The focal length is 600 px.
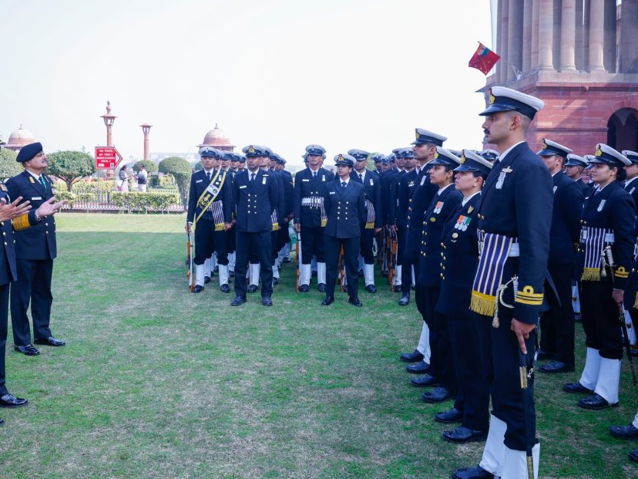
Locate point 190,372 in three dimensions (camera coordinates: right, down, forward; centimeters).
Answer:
(-133, 139, 624)

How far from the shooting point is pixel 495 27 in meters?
30.4

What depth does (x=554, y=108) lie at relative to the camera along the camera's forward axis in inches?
876

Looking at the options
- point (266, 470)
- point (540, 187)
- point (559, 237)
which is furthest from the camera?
point (559, 237)

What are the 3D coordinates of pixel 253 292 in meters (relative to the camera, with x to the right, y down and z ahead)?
(-1.16, 0.94, 10.61)

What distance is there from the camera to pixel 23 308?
684 cm

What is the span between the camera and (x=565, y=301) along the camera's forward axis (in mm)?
6422

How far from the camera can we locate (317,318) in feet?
28.2

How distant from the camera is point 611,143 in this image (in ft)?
82.0

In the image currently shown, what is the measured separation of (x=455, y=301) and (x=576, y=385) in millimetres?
2000

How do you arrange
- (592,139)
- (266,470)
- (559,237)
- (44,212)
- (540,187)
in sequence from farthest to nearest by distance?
(592,139)
(559,237)
(44,212)
(266,470)
(540,187)

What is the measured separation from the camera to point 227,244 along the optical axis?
36.8 feet

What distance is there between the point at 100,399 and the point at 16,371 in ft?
4.59

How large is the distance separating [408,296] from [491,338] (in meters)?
5.92

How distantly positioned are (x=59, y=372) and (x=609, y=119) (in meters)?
24.0

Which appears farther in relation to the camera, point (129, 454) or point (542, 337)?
point (542, 337)

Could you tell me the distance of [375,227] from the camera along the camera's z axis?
36.9ft

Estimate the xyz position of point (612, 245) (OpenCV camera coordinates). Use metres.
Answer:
(2.84, 0.06, 5.74)

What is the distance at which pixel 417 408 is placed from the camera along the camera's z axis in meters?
5.36

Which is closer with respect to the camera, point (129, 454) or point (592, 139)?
point (129, 454)

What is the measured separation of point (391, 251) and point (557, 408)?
6031 millimetres

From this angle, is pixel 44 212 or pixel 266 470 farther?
pixel 44 212

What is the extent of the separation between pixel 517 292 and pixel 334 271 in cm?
601
